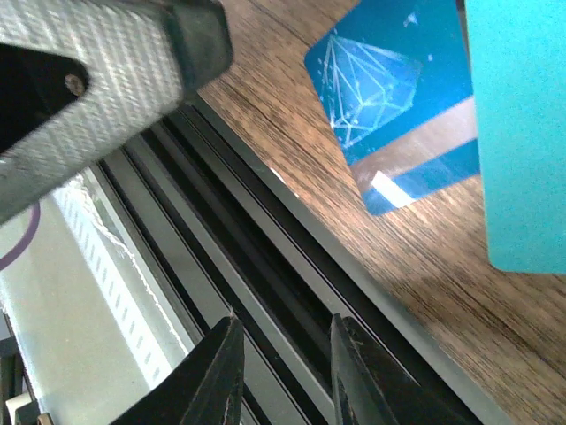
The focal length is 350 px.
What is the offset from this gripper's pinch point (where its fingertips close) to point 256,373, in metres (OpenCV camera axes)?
(-0.012, 0.031, 0.045)

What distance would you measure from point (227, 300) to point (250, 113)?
0.078 meters

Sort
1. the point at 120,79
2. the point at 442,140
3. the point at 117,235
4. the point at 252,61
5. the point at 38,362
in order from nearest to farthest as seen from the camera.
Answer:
the point at 120,79 < the point at 442,140 < the point at 252,61 < the point at 117,235 < the point at 38,362

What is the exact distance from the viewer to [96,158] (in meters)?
0.066

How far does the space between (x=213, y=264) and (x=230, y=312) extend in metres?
0.022

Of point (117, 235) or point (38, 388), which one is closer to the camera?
point (117, 235)

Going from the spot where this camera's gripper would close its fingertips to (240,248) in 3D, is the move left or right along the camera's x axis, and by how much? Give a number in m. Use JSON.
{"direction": "left", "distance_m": 0.019}

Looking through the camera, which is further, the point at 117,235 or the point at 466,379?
the point at 117,235

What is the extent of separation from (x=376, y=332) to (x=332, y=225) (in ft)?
0.126

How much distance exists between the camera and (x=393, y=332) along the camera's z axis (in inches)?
4.23

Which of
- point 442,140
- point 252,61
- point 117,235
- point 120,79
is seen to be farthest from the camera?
point 117,235

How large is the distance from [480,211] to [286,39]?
0.076 meters

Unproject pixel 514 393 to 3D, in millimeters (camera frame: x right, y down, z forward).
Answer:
(55, 42, 80)

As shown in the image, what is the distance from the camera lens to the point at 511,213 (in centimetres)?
7.4

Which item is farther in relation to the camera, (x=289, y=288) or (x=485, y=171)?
(x=289, y=288)

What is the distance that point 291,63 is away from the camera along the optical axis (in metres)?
0.109

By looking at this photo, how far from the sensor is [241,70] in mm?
124

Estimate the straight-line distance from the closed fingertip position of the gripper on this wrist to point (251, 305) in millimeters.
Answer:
43

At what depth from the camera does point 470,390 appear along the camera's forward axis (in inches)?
3.55

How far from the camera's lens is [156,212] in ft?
0.581

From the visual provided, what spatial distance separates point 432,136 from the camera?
0.083 m

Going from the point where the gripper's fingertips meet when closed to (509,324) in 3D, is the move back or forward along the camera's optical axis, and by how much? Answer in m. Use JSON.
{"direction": "back", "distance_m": 0.017}

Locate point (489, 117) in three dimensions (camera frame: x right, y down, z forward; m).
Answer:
(0.045, -0.021, 0.074)

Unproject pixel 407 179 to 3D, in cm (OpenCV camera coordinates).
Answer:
(3.3, -0.9, 8.9)

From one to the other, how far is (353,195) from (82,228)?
23.0 centimetres

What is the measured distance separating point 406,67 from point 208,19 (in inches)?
1.91

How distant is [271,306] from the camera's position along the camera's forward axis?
0.133 meters
